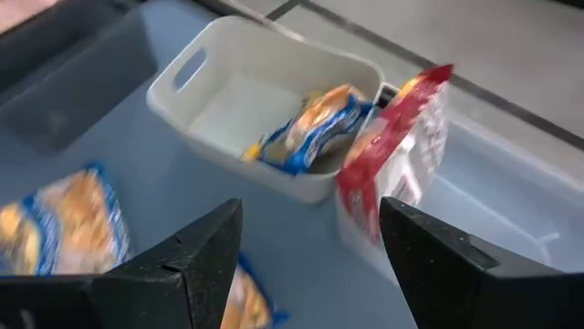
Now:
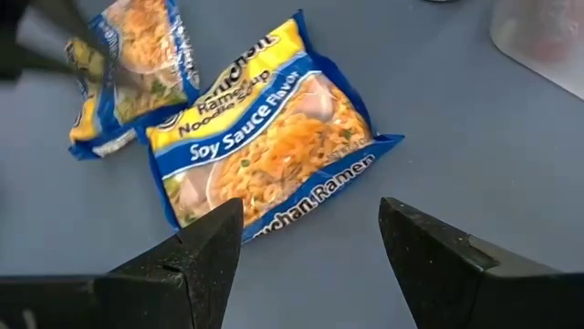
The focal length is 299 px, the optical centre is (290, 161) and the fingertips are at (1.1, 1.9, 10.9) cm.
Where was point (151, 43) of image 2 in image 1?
[92, 231]
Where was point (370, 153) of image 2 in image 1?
[270, 327]
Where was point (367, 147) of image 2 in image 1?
[266, 325]
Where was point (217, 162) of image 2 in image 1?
out of view
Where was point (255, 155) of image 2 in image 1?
out of view
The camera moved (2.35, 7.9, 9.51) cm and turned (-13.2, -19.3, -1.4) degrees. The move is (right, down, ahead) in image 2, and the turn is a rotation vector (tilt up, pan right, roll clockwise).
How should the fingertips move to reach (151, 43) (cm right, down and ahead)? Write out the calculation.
In image 1: (92, 231)
Lens distortion: small
Corrected for the turn = (92, 231) rotated by (13.2, 19.3, 1.4) degrees = (217, 153)
Shift in y = 153 - 43 = 110 px
Pixels from centre = 153 - 161 = -8 px
Depth = (focal length * move down - pixels from centre * move ahead) / shift = (299 * 7.9 - (-8) * 9.51) / 110 = (2362.1 - (-76.08)) / 110 = 2438.18 / 110 = 22.2 cm
Right of the camera ~ -10.4 cm
Down from the camera ~ -8.9 cm
Offset = (right, down, depth) - fingertips = (-10.4, -8.9, 22.2) - (1.1, 1.9, 10.9) = (-11.5, -10.8, 11.3) cm
If I closed now, would that point be between the fingertips? no
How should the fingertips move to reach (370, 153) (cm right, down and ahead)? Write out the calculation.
In image 1: (270, 327)
Lens distortion: small
Corrected for the turn = (270, 327) rotated by (13.2, 19.3, 1.4) degrees = (367, 250)
Shift in y = 250 - 153 = 97 px
Pixels from centre = 250 - 161 = 89 px
Depth = (focal length * move down - pixels from centre * move ahead) / shift = (299 * 7.9 - 89 * 9.51) / 97 = (2362.1 - 846.39) / 97 = 1515.71 / 97 = 15.6 cm
Right of the camera = (x - centre x) * depth / focal length = (370 - 290) * 15.6 / 299 = 4.2 cm
Down from the camera = (y - centre y) * depth / focal length = (153 - 161) * 15.6 / 299 = -0.4 cm
Offset = (right, down, depth) - fingertips = (4.2, -0.4, 15.6) - (1.1, 1.9, 10.9) = (3.1, -2.3, 4.7) cm
If I closed now, would that point be between the fingertips? no
